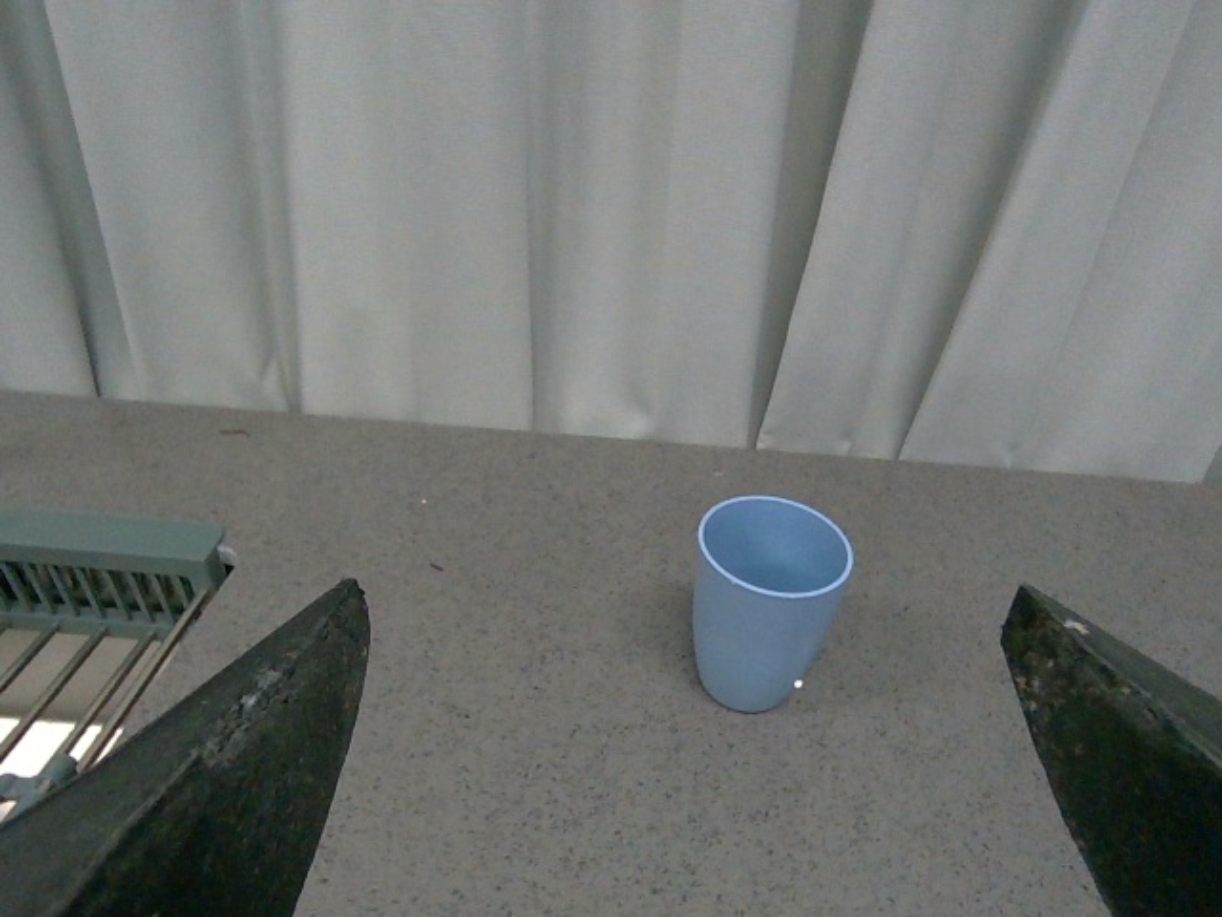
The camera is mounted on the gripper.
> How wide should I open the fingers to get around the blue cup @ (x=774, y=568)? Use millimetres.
Around 71 millimetres, I'd say.
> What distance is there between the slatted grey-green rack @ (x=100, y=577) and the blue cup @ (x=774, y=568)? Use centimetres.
Somewhere around 43.3 centimetres.
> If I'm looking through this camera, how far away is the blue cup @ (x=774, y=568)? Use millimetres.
It's 439 millimetres away.
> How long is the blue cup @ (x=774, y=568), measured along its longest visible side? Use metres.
It's about 0.115 metres long.
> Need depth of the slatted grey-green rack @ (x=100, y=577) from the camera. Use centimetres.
Maybe 49.5 centimetres.
